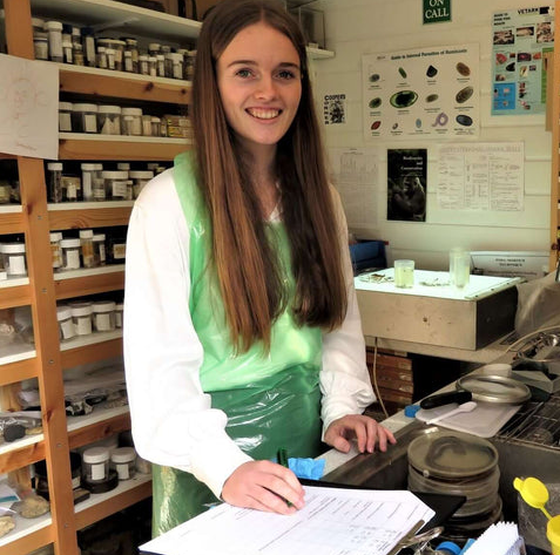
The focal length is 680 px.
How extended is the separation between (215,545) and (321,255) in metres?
0.72

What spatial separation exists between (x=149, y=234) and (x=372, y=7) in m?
2.23

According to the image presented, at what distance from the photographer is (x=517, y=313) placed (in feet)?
7.97

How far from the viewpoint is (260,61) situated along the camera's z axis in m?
1.30

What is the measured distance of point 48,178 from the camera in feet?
6.74

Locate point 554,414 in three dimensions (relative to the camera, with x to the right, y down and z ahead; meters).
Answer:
(0.57, 0.28, 1.37)

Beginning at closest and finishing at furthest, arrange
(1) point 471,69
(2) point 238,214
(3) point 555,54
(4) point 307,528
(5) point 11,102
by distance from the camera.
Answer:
1. (4) point 307,528
2. (2) point 238,214
3. (5) point 11,102
4. (3) point 555,54
5. (1) point 471,69

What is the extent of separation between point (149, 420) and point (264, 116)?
607 millimetres

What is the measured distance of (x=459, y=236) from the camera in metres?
2.94

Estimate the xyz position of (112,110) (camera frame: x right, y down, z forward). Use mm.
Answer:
(-535, -532, 2190)

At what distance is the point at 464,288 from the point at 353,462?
1.38 meters

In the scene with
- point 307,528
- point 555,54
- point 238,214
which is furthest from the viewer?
point 555,54

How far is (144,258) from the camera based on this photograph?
1.24 m

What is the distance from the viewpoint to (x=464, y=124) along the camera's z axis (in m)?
2.85

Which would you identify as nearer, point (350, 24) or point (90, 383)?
point (90, 383)

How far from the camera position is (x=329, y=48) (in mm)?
3238

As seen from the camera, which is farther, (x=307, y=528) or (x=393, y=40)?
(x=393, y=40)

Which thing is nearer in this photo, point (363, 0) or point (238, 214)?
point (238, 214)

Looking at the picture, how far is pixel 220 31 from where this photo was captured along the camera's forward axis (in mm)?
1311

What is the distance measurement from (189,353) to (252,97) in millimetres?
497

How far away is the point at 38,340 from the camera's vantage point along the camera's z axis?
199 cm

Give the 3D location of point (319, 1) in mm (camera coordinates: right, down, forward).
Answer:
(190, -1304, 3213)

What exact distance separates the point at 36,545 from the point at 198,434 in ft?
3.87
